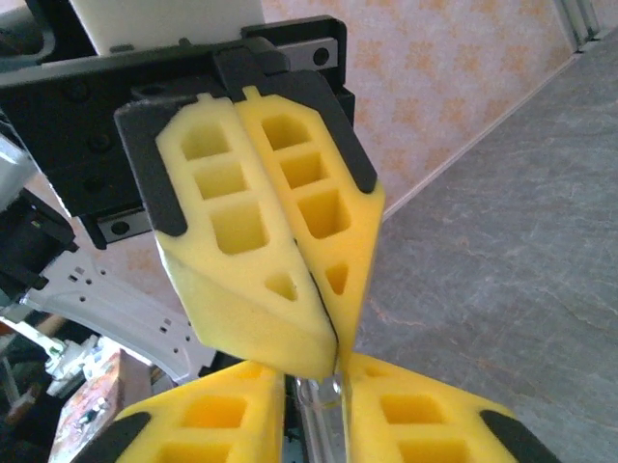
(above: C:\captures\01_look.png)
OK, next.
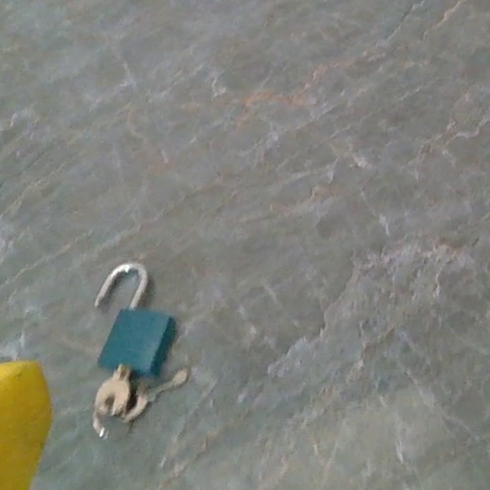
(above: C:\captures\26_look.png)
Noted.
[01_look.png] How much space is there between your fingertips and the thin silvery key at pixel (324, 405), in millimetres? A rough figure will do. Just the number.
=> 429
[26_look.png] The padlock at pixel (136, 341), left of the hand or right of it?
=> left
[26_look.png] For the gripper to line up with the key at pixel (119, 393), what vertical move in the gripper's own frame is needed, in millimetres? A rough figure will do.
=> down: 87
